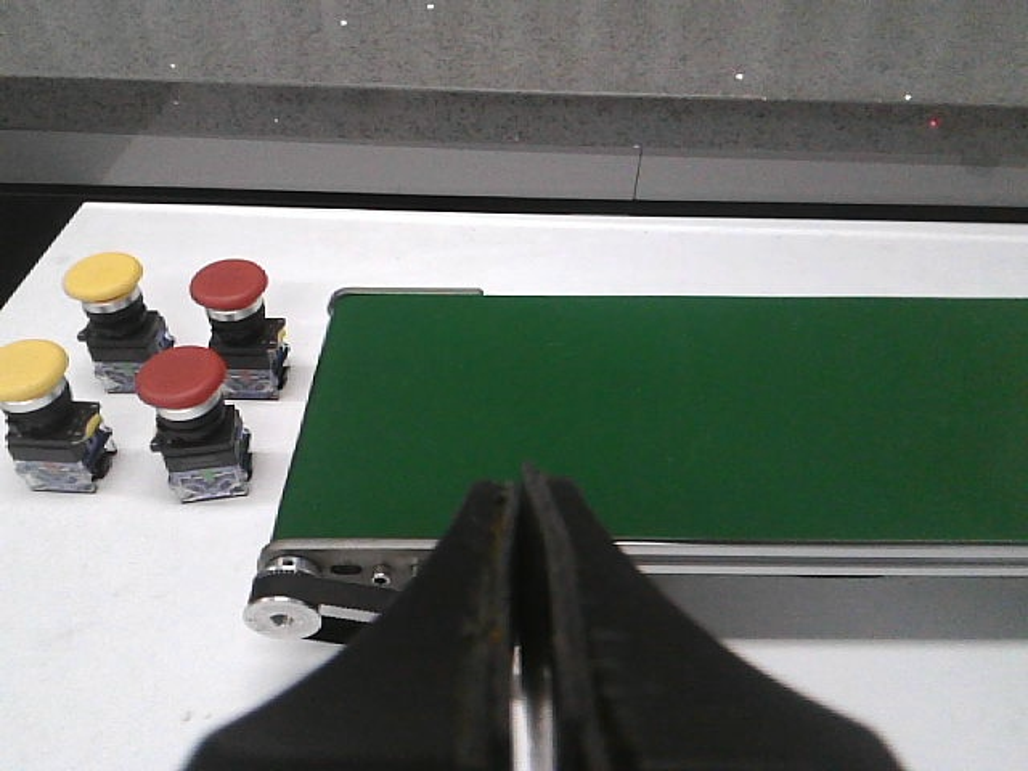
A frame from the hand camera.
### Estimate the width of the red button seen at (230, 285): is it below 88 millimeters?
Yep.

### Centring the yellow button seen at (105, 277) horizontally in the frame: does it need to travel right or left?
Right.

